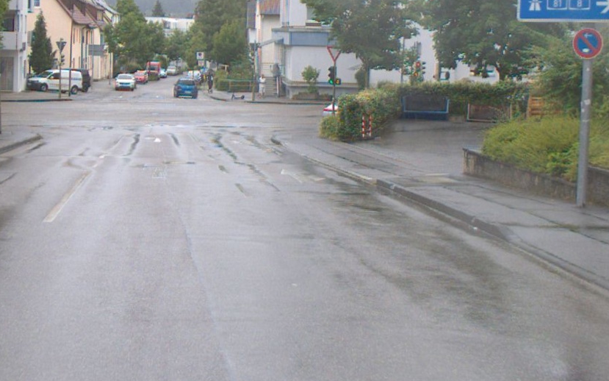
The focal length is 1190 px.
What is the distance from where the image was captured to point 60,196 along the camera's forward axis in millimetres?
17961

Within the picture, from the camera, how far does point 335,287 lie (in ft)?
33.6

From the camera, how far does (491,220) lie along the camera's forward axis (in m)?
16.1

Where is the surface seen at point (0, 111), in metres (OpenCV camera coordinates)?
(-12.08, -2.96, 46.30)

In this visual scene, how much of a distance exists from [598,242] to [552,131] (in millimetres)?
7533

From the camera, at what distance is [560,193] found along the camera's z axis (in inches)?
768

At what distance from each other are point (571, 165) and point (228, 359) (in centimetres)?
1338

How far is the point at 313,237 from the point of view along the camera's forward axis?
13.8 metres

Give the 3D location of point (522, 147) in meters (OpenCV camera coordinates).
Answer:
(3.83, -0.73, 21.29)

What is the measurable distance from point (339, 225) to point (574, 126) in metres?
6.90

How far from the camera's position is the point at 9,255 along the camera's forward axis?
11.4 m

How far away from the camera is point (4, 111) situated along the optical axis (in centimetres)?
4644

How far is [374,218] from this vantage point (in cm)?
1759

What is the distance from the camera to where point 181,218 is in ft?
50.7

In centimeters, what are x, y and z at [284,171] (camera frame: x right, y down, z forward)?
(-44, -40, 2600)
